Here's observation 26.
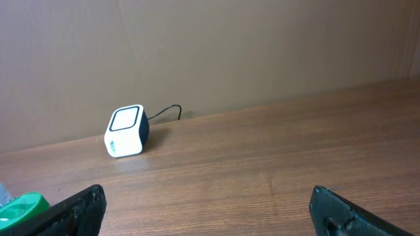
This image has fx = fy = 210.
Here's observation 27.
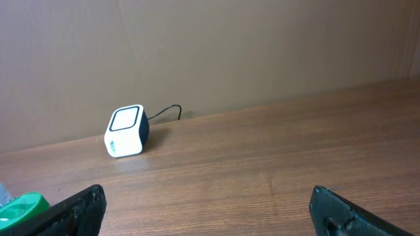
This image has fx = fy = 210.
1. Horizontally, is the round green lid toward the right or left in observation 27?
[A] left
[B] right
A
